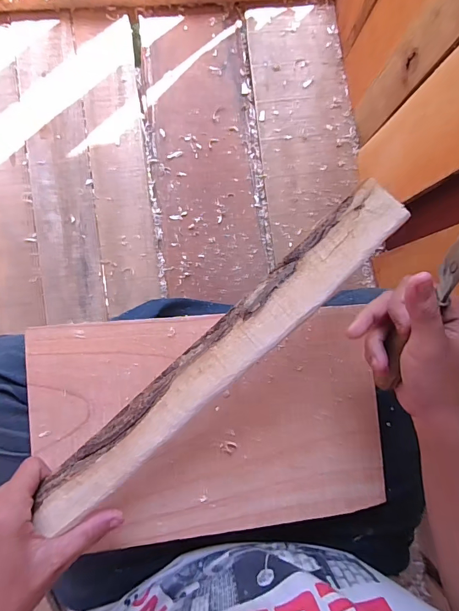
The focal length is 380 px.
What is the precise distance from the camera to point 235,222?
1.986 ft

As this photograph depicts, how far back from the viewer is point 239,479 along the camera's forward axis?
360 mm

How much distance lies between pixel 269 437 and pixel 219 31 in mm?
623

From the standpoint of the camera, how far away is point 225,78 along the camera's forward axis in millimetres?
614

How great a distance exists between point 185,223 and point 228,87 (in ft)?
0.753

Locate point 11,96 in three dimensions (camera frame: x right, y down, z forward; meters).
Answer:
(-0.338, -0.323, 0.593)

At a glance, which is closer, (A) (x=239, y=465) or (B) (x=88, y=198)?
(A) (x=239, y=465)

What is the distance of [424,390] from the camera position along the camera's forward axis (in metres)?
0.267

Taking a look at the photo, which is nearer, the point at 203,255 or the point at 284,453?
the point at 284,453

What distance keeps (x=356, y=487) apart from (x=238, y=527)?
121mm

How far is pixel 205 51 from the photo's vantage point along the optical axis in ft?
2.013

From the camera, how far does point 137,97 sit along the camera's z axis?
606 millimetres

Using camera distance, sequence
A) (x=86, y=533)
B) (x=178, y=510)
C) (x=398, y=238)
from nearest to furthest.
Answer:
1. (x=86, y=533)
2. (x=178, y=510)
3. (x=398, y=238)

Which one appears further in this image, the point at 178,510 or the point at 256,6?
the point at 256,6

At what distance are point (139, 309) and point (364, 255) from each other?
0.346m

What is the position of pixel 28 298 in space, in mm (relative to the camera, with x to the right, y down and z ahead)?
(-309, -11, 588)

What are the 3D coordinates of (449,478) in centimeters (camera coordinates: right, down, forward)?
(16.7, 13.2, 29.0)

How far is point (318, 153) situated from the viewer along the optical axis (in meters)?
0.607

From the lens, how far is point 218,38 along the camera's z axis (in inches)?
24.26

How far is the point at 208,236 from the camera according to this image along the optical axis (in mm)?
604

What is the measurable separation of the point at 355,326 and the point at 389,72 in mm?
395

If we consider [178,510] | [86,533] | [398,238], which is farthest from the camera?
[398,238]

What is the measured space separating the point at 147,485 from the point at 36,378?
140 millimetres
